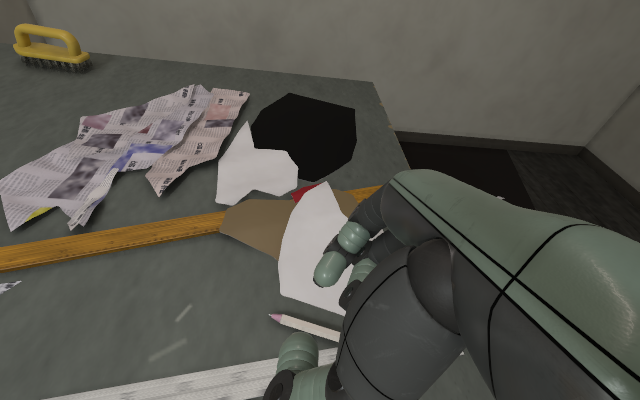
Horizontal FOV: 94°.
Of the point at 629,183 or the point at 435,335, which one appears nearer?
the point at 435,335

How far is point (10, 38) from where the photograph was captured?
1414 millimetres

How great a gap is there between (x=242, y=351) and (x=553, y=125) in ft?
8.860

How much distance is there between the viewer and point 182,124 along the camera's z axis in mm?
590

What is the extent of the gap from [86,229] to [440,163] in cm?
203.9

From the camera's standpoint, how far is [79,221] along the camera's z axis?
0.391 metres

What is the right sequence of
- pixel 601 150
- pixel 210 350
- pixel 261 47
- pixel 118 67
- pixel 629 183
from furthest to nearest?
pixel 601 150, pixel 629 183, pixel 261 47, pixel 118 67, pixel 210 350

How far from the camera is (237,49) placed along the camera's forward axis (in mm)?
1708

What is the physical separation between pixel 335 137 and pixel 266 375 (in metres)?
0.467

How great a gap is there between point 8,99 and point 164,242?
514 millimetres

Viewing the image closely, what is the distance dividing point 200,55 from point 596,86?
2.558 metres

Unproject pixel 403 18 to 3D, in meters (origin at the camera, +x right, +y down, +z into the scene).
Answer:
(0.461, -1.002, 1.646)

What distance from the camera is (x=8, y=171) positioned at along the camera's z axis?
17.87 inches

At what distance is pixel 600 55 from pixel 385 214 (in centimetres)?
259.1

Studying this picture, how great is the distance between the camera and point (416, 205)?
11.3cm

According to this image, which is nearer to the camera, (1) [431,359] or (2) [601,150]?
(1) [431,359]

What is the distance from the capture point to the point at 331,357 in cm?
32.2

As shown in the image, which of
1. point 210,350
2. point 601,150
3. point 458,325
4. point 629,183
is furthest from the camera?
point 601,150

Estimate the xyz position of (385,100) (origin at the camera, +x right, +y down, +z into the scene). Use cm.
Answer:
(43.5, -66.1, 198.1)

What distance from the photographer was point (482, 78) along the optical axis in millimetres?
1913

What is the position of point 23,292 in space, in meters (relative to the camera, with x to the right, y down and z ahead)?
(-0.329, 0.103, 0.331)

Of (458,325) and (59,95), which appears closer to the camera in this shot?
(458,325)

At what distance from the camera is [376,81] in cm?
188.7
